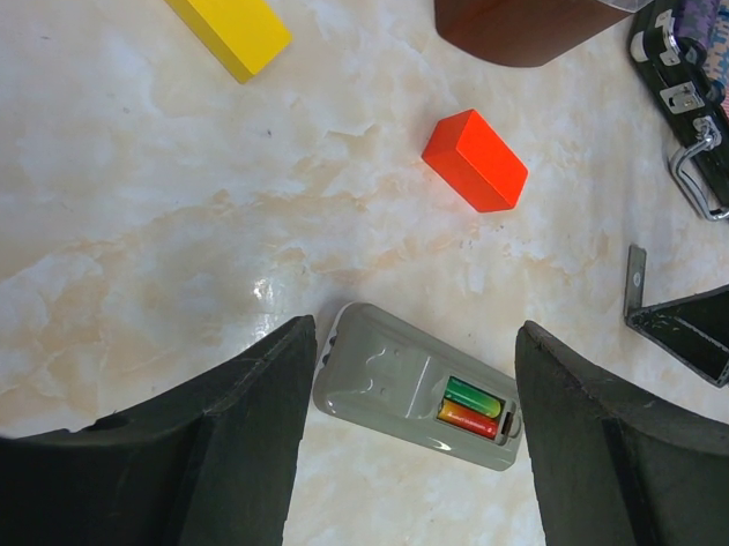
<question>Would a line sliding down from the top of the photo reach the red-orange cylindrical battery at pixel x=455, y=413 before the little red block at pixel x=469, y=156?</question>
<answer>No.</answer>
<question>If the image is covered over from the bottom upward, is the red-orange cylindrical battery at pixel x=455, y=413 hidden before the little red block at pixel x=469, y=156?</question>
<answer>Yes.</answer>
